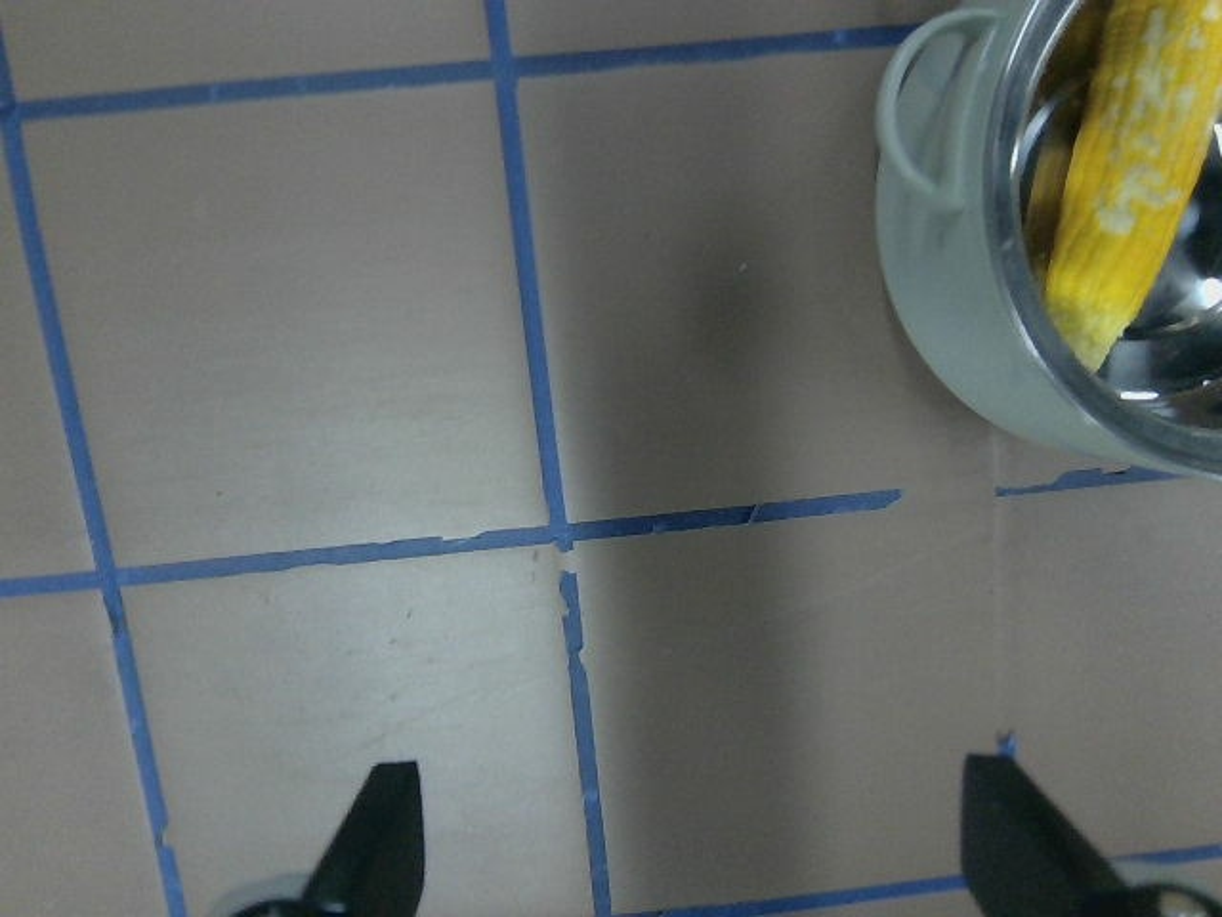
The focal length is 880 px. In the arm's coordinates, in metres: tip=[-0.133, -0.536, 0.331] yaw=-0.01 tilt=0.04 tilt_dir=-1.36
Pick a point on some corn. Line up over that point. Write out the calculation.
Corn: pixel (1152, 106)
Going straight down, the gripper lands at: (634, 481)
Offset right in the picture ≈ 0.231 m
Offset up in the picture ≈ 0.179 m
Picture right, in the arm's axes = (cos(yaw), sin(yaw)) = (cos(-0.01), sin(-0.01)) = (1.000, -0.010)
Picture up, in the arm's axes = (-sin(yaw), cos(yaw)) = (0.010, 1.000)
Move = offset right × picture right + offset up × picture up = 0.231 × (1.000, -0.010) + 0.179 × (0.010, 1.000) = (0.233, 0.177) m
Target = tip + move = (-0.133, -0.536) + (0.233, 0.177) = (0.100, -0.359) m
Length of the move = √(0.233² + 0.177²) = 0.293 m
Already lined up (within 0.02 m)? 0.293 ≥ 0.02, so no
